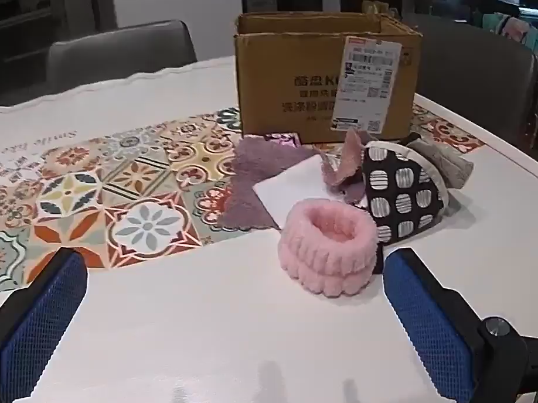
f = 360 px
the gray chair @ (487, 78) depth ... 0.53 metres
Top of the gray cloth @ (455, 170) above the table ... 0.09 metres
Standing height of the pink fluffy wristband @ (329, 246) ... 0.05 metres
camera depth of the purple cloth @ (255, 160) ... 0.40 metres
